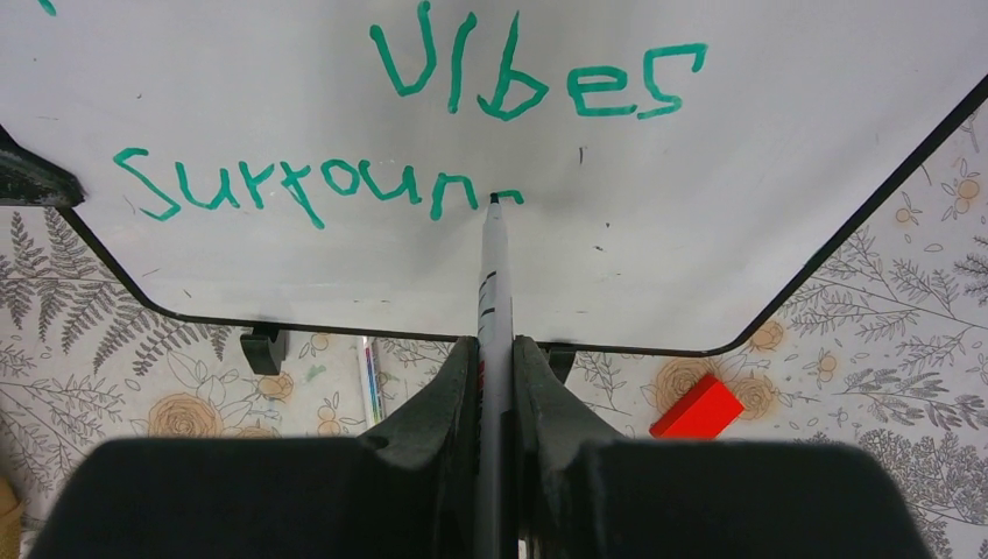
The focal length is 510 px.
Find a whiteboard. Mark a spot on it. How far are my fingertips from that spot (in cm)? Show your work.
Where the fingertips would meet: at (495, 347), depth ≈ 14.9 cm
Whiteboard: at (694, 154), depth ≈ 16.0 cm
Forward = object depth - fingertip depth = 16.0 - 14.9 = 1.1 cm
Right of the fingertips ≈ 6.4 cm
Down from the fingertips ≈ -6.0 cm
Straight-line distance = √(forward² + right² + down²) = √(1.1² + 6.4² + (-6.0)²) = 8.8 cm
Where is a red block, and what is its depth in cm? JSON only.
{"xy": [708, 408], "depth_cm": 28.8}
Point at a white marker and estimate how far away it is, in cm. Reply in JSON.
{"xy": [495, 332], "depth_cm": 13.2}
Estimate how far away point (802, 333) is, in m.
0.30
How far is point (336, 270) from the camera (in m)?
0.21
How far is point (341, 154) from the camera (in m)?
0.16
